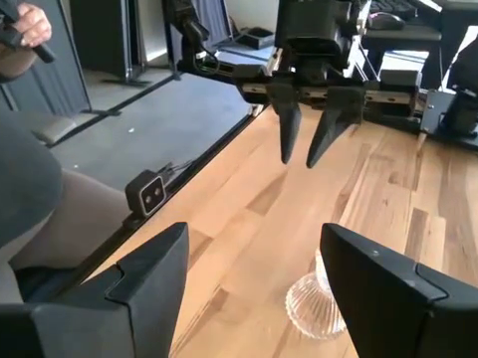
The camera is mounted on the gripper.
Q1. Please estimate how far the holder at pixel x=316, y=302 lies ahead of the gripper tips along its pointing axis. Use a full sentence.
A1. For the fingertips to be even with the holder at pixel x=316, y=302, the arm must advance 18.5 centimeters.

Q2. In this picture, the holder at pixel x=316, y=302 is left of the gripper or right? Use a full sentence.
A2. To center on the holder at pixel x=316, y=302, the arm must translate right.

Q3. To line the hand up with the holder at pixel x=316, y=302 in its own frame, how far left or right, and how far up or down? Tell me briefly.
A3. You'd move 8.2 centimeters right and 19.3 centimeters down.

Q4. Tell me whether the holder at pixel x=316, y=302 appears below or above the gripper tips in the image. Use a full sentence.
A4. In the image, the holder at pixel x=316, y=302 is below the gripper tips.

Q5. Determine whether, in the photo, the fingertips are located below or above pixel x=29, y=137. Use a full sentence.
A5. The fingertips appear below pixel x=29, y=137 in the photo.

